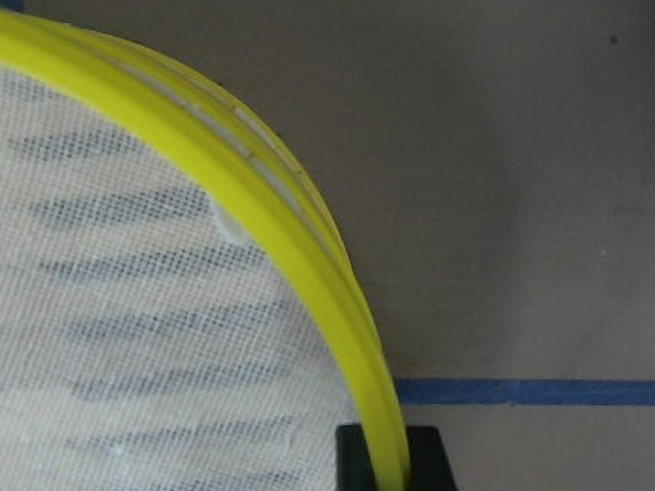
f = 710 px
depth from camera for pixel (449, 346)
Approx. 25.3 cm.
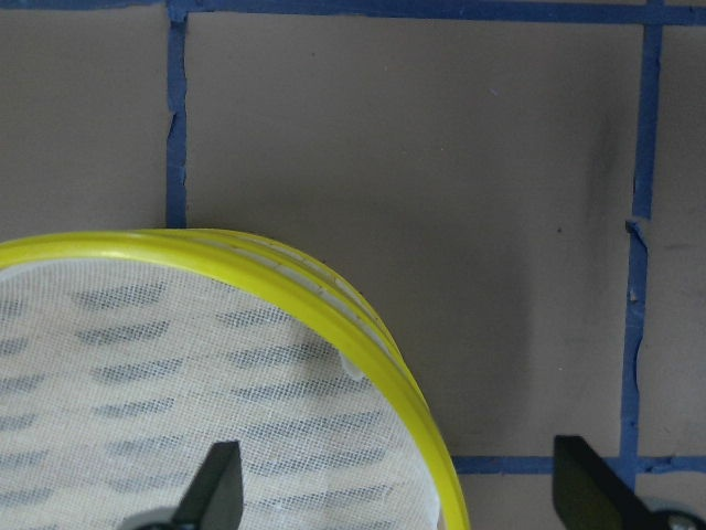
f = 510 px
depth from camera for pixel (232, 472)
Approx. 13.6 cm.
